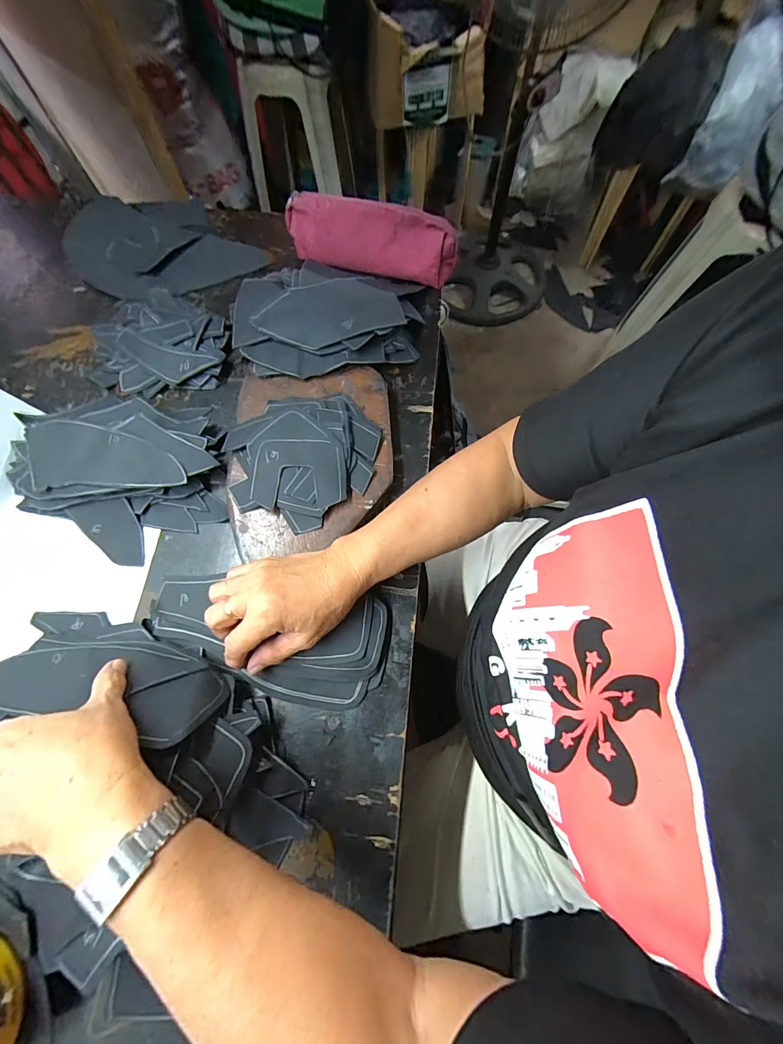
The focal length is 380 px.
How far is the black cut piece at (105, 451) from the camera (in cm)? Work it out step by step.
Edges: (30, 468), (181, 465)
Physical span ≈ 15.5 cm
Span in the image = √((181 - 30)² + (468 - 465)²) = 151 px
Distance from the camera = focal length × physical span / span in the image = 380 × 15.5 / 151 = 39.0 cm
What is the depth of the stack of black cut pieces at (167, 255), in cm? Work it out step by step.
Edges: (63, 247), (270, 257)
Physical span ≈ 30.1 cm
Span in the image = √((270 - 63)² + (257 - 247)²) = 207 px
Distance from the camera = focal length × physical span / span in the image = 380 × 30.1 / 207 = 55.3 cm
